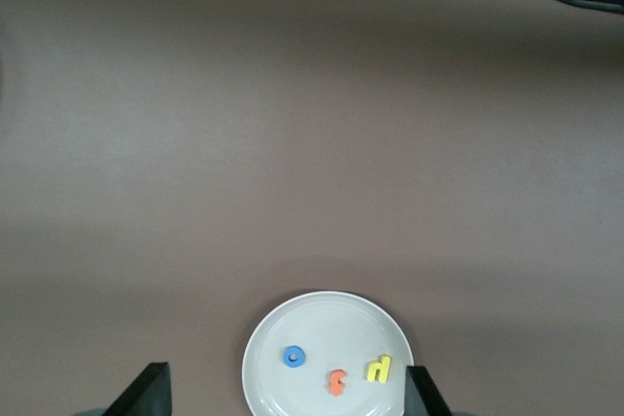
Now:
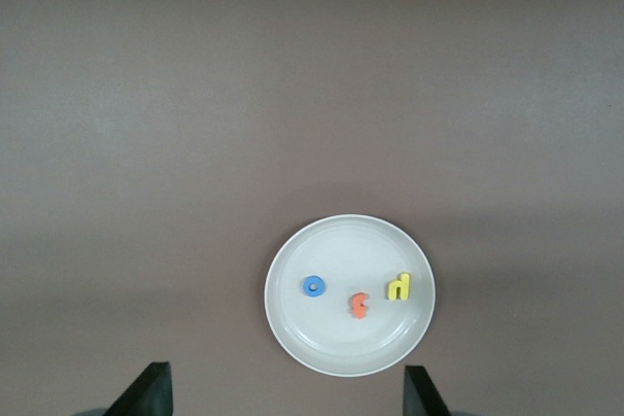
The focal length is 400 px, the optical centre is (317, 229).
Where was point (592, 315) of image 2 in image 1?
out of view
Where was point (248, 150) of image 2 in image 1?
[249, 214]
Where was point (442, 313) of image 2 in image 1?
hidden
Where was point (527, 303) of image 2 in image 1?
[505, 402]
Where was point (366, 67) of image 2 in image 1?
[373, 152]
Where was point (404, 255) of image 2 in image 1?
[387, 338]
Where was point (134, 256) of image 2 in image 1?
[120, 301]
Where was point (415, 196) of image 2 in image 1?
[406, 280]
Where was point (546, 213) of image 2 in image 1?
[532, 315]
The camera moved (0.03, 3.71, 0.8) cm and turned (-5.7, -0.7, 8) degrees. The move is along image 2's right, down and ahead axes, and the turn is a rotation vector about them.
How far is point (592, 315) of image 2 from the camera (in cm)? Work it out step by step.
In image 1: out of view, so can't triangulate
Depth by eye ≈ 49.0 cm
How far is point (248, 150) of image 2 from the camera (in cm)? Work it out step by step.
In image 1: (249, 214)
Lens distortion: small
Without the rotation = (249, 214) rotated by (5.7, 0.7, -8) degrees = (249, 183)
Parallax in y = 183 − 150 = 33 px
Pixels from centre = 183 − 229 = -46 px
Depth = (focal length × move down − pixels from centre × move ahead) ÷ parallax = (400 × 3.71 − (-46) × 0.8) ÷ 33 = (1484 − (-36.8)) ÷ 33 = 1520.8 ÷ 33 = 46.1 cm
